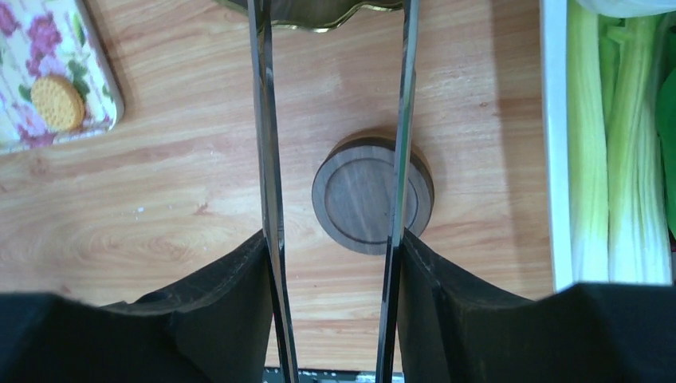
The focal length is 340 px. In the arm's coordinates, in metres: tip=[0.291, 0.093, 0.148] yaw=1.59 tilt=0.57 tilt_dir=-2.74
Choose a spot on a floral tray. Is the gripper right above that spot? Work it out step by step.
Floral tray: pixel (50, 45)
Where the gripper would land: (362, 164)
Gap right in the image ≈ -0.285 m
Gap up in the image ≈ 0.086 m
Image right, in the arm's axes = (cos(yaw), sin(yaw)) = (cos(1.59), sin(1.59)) = (-0.019, 1.000)
Image up, in the arm's axes = (-sin(yaw), cos(yaw)) = (-1.000, -0.019)
Move = gap right × image right + gap up × image up = -0.285 × (-0.019, 1.000) + 0.086 × (-1.000, -0.019) = (-0.081, -0.287) m
Goal = tip + move = (0.291, 0.093) + (-0.081, -0.287) = (0.210, -0.194) m
Distance to move = √((-0.081)² + (-0.287)²) = 0.298 m
Lined up (within 0.02 m)? 0.298 ≥ 0.02, so no
